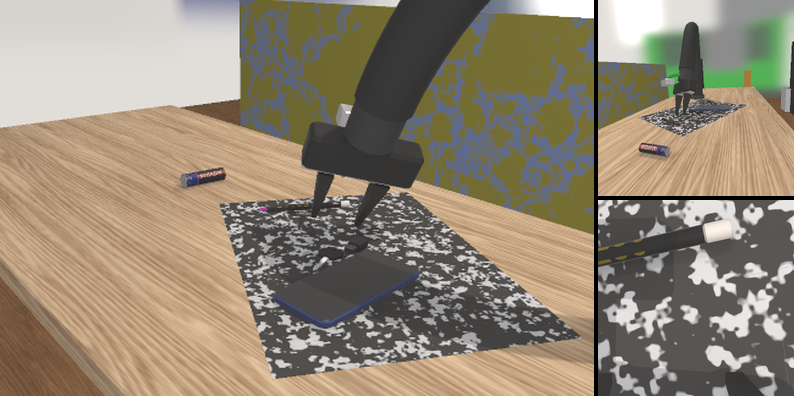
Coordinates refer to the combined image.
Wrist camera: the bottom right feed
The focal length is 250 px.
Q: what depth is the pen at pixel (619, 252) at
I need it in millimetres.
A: 122 millimetres
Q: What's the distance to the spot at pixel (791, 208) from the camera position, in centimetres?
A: 12.5 centimetres
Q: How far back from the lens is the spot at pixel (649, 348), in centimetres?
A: 12.6 centimetres
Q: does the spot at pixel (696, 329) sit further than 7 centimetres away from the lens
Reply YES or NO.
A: YES
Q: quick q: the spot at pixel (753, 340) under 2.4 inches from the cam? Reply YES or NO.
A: NO
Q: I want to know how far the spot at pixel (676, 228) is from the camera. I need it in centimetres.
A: 13.0 centimetres
